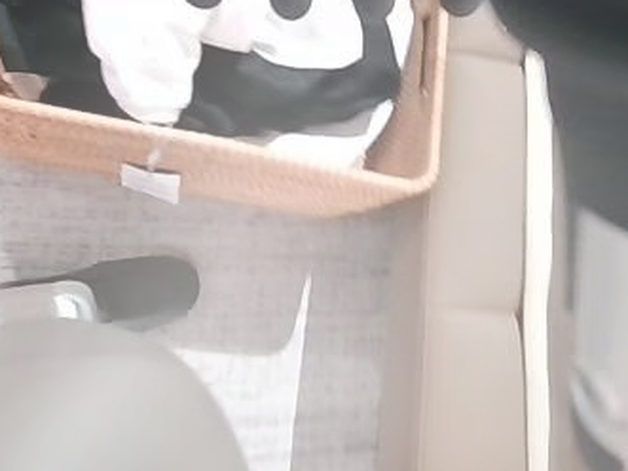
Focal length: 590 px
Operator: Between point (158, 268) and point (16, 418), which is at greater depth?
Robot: point (158, 268)
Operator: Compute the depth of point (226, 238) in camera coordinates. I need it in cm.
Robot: 58.0
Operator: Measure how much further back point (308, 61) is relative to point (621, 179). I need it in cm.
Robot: 37.3
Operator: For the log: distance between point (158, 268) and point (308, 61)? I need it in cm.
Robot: 23.3
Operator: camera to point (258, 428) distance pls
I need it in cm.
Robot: 56.8
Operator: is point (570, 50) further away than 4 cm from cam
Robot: Yes.
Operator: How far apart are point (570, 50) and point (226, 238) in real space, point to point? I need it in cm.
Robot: 53.1
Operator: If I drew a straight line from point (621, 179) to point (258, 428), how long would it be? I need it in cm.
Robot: 54.1
